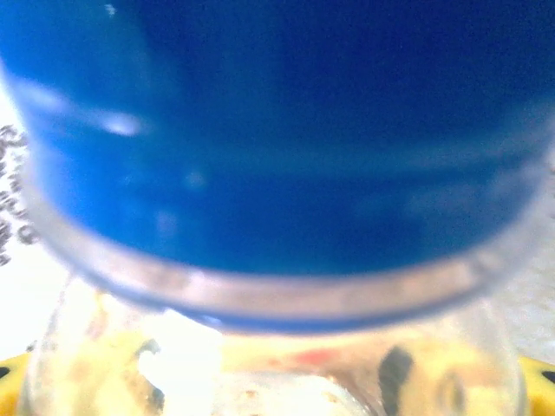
* **camera-to-spot at (29, 370) distance:** 6cm.
* **depth to the spot at (74, 180):** 19cm.
* **point-to-point distance the spot at (79, 99)–the spot at (57, 61):** 2cm.
* **the spot at (124, 257)–the spot at (88, 166) distance:** 5cm.
* **the spot at (88, 166) depth:** 19cm.
* **the spot at (79, 99) depth:** 18cm.
* **the spot at (74, 180) to the spot at (29, 370) dist:** 15cm.
* **camera range to the spot at (57, 61):** 17cm.
